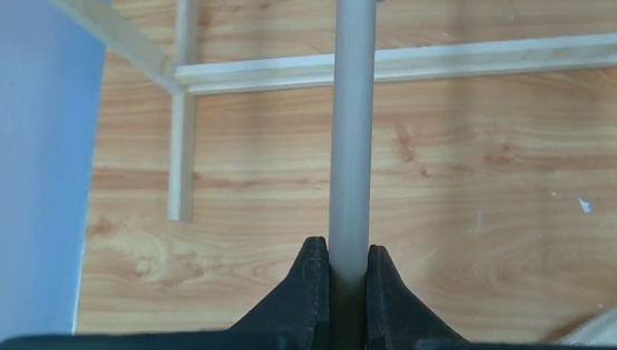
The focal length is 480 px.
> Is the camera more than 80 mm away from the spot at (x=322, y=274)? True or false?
true
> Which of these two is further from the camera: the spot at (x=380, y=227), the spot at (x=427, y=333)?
the spot at (x=380, y=227)
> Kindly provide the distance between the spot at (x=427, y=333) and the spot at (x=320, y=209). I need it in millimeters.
371 mm
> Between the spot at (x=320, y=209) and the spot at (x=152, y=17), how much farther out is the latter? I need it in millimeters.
88 mm
